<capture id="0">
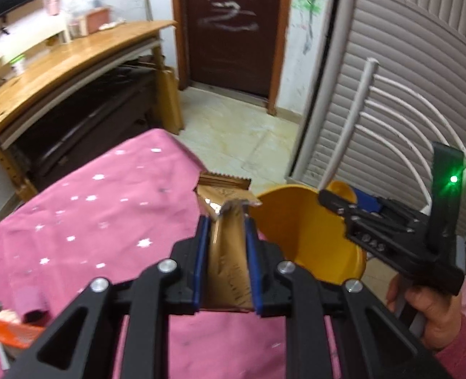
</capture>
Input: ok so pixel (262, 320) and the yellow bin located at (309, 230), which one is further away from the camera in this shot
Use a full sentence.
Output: Comparing the yellow bin located at (309, 230) and pixel (262, 320), the more distant object is the yellow bin located at (309, 230).
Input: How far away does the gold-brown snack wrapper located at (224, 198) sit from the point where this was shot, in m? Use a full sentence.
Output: The photo places the gold-brown snack wrapper located at (224, 198) at a depth of 0.128 metres.
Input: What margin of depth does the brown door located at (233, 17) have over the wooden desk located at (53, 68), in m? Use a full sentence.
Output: The distance from the camera to the brown door located at (233, 17) exceeds that to the wooden desk located at (53, 68) by 0.652 metres.
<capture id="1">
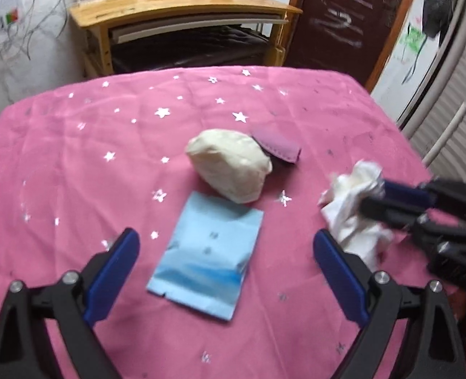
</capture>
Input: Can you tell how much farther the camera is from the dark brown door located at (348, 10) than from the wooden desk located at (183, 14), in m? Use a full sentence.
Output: Measured from the camera, the dark brown door located at (348, 10) sits behind the wooden desk located at (183, 14) by 0.462 metres.
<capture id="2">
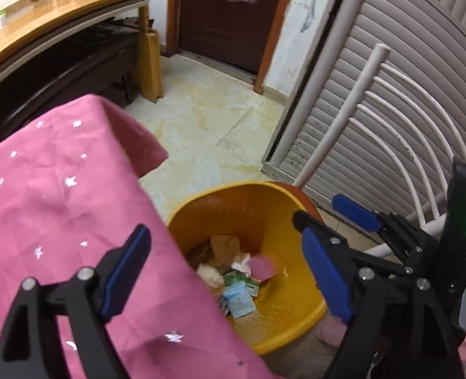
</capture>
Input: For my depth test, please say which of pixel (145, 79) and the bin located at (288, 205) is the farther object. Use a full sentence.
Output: Checking pixel (145, 79) against the bin located at (288, 205), the farther from the camera turns out to be pixel (145, 79).
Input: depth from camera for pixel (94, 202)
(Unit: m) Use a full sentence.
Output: Along the camera's viewing axis, pixel (94, 202) is 0.151 metres out.
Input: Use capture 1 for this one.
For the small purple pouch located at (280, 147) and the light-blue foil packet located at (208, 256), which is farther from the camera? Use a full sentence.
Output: Between the small purple pouch located at (280, 147) and the light-blue foil packet located at (208, 256), the one lying at greater depth is the small purple pouch.
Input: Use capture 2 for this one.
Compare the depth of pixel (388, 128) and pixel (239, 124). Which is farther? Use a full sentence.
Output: In terms of distance to the camera, between pixel (388, 128) and pixel (239, 124) the larger belongs to pixel (239, 124).
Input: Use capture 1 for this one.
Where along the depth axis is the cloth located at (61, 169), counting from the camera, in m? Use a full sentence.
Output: The estimated depth of the cloth located at (61, 169) from the camera is 0.146 metres.
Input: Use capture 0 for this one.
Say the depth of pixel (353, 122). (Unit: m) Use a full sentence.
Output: In camera coordinates, pixel (353, 122) has a depth of 0.493 metres.
